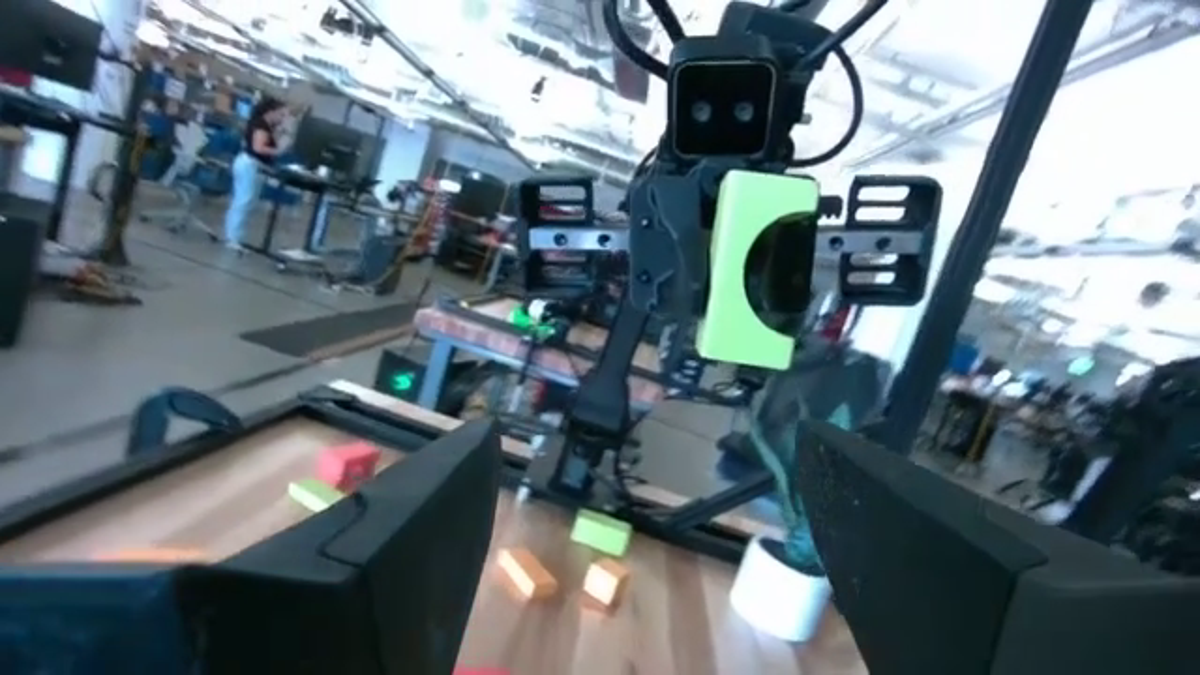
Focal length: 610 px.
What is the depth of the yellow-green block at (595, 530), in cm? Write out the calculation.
Actual size ≈ 6.7 cm
Edge pixels: (574, 522), (628, 543)
Apparent size = √((628 − 574)² + (543 − 522)²) = 58 px
Distance from the camera = focal length × actual size ÷ apparent size = 610 × 6.7 ÷ 58 = 70.5 cm
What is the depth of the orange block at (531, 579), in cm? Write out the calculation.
Actual size ≈ 6.3 cm
Edge pixels: (504, 549), (547, 597)
Apparent size = √((547 − 504)² + (597 − 549)²) = 64 px
Distance from the camera = focal length × actual size ÷ apparent size = 610 × 6.3 ÷ 64 = 60.0 cm
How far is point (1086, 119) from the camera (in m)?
4.109
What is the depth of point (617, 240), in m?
0.273
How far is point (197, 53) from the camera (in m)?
5.326
